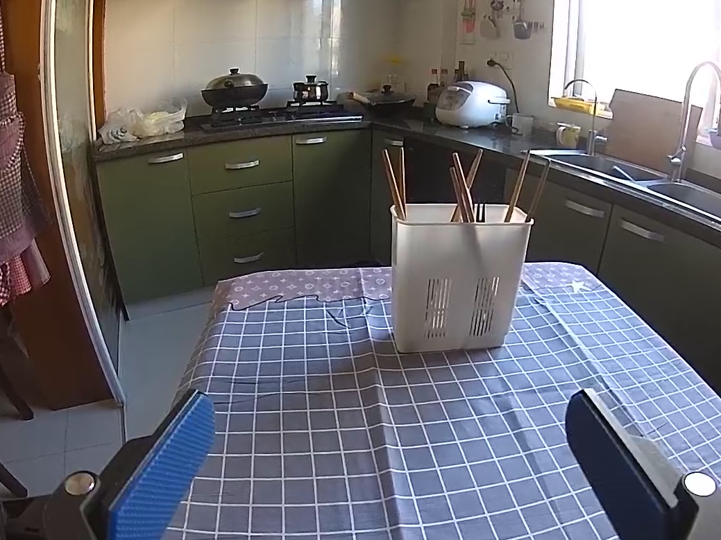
The real width of the white slotted utensil holder is roughly 5 inches.
Checking the white slotted utensil holder against the table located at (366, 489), the one with less depth is the table.
